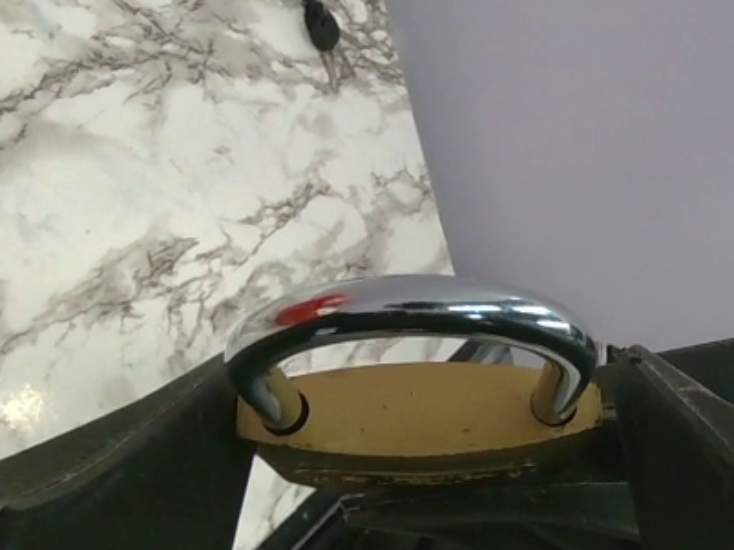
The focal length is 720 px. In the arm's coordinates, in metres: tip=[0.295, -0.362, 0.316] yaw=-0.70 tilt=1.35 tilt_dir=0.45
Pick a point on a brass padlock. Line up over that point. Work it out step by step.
Brass padlock: at (409, 433)
Going straight down, the gripper lands at: (438, 358)
Error right in the picture ≈ -0.012 m
Error up in the picture ≈ -0.015 m
Picture right, in the arm's axes = (cos(yaw), sin(yaw)) = (cos(-0.70), sin(-0.70)) = (0.765, -0.644)
Picture up, in the arm's axes = (-sin(yaw), cos(yaw)) = (0.644, 0.765)
Move = error right × picture right + error up × picture up = -0.012 × (0.765, -0.644) + (-0.015) × (0.644, 0.765) = (-0.019, -0.004) m
Goal = tip + move = (0.295, -0.362) + (-0.019, -0.004) = (0.276, -0.366) m
Distance to move = √((-0.019)² + (-0.004)²) = 0.019 m
Lined up before the move (within 0.02 m)? 0.019 < 0.02, so yes
